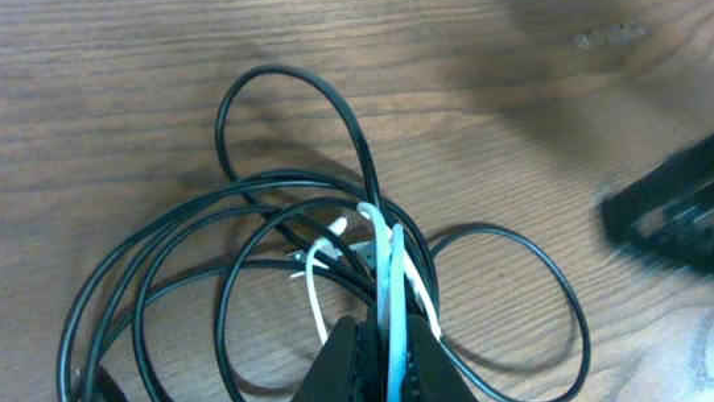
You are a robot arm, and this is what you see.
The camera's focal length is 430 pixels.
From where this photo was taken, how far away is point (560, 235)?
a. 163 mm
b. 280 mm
b. 280 mm
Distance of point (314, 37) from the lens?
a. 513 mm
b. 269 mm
b. 269 mm
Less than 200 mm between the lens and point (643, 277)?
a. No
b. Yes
a. No
